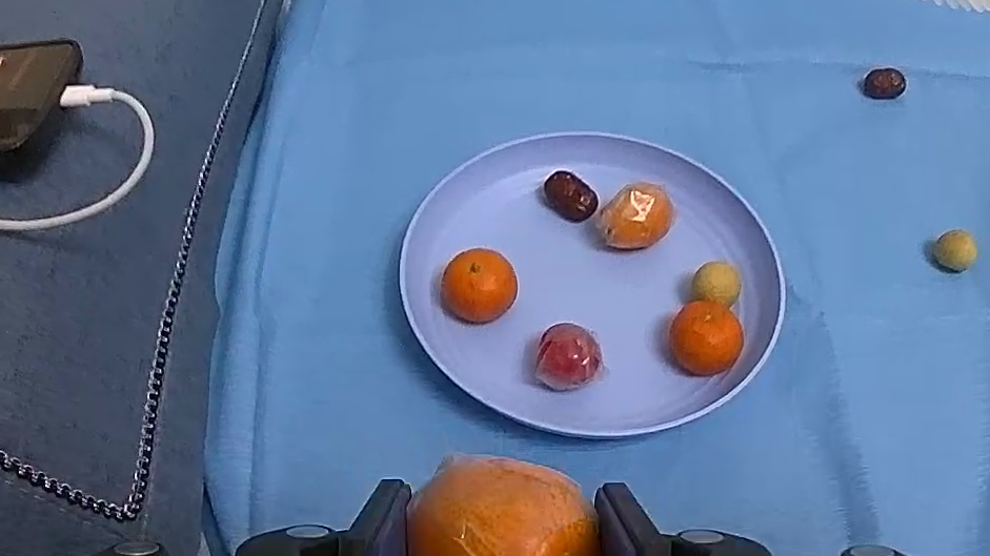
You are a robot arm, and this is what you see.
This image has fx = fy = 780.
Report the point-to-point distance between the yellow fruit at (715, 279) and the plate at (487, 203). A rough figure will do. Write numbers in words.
thirteen centimetres

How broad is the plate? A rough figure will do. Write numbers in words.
twenty centimetres

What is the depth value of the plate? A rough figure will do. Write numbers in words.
forty-four centimetres

